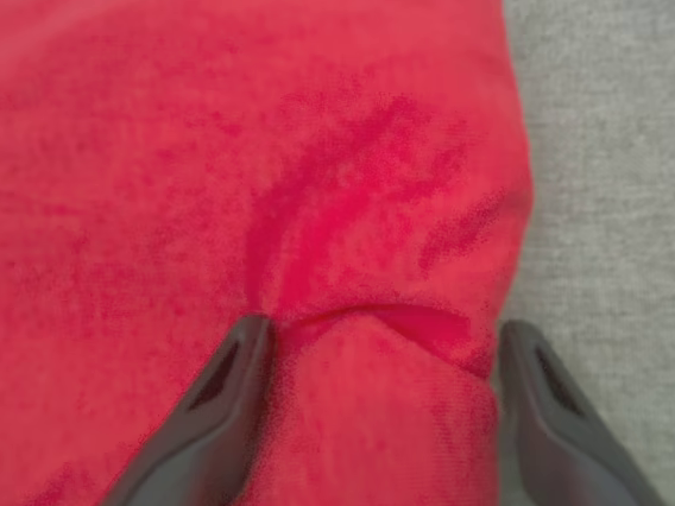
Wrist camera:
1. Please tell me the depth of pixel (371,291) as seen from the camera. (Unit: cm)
9.3 centimetres.
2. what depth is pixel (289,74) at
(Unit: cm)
10.7 centimetres.
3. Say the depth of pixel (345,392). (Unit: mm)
87 millimetres.
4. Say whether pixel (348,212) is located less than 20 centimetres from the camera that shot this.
Yep.
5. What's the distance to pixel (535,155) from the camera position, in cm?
11.3 centimetres.
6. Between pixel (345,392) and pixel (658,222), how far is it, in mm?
63 millimetres.
